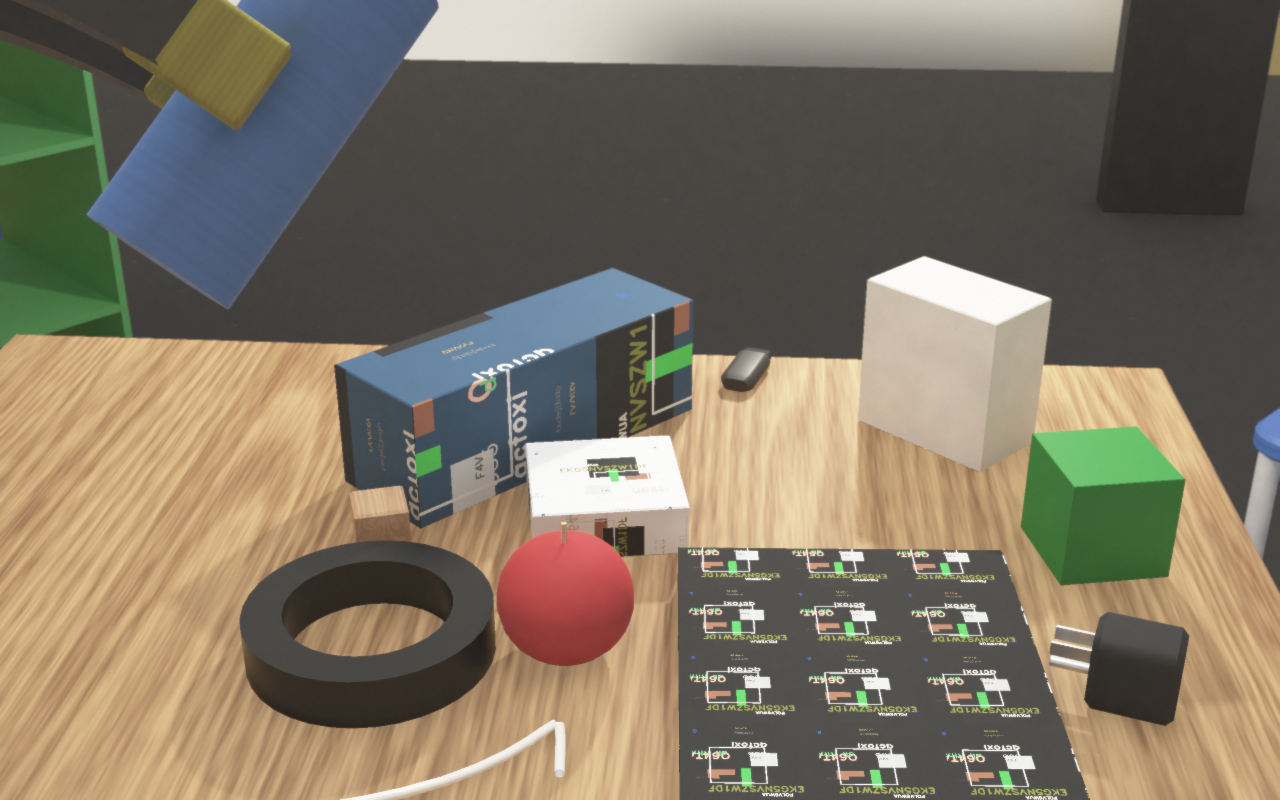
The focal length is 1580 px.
measured depth of the plug at (746, 369) = 95.9 cm.
the spot at pixel (1218, 62)-the block at (1101, 505) closer to camera = The block at (1101, 505).
the box at (610, 492)/the spot at pixel (557, 638) closer to camera = The spot at pixel (557, 638).
camera-to-spot at pixel (407, 420) distance = 78.7 cm.
measured depth of the spot at pixel (91, 478) = 86.0 cm.
